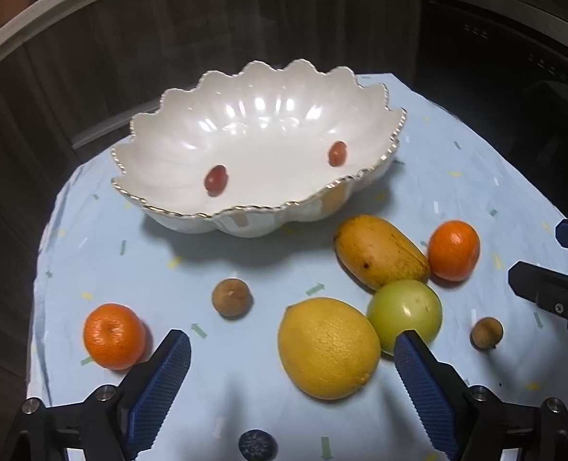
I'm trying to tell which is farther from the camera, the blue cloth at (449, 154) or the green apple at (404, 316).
the blue cloth
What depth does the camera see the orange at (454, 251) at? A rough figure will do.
about 18 cm
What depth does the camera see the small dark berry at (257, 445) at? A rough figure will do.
about 13 cm
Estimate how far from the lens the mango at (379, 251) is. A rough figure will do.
about 19 cm
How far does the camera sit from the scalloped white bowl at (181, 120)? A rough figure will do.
about 33 cm
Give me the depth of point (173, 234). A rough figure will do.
about 26 cm
